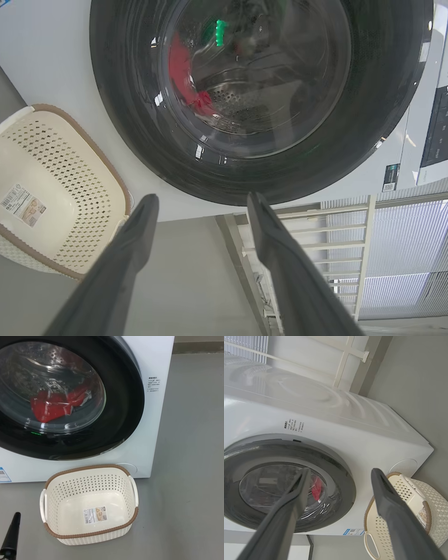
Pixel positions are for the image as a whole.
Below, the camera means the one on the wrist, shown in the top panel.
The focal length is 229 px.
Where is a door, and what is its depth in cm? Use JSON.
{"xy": [128, 117], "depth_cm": 39.2}
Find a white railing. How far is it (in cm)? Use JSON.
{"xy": [347, 243], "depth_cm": 147.7}
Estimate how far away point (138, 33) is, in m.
0.332
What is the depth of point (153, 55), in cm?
36.7
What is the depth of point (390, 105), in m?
0.315
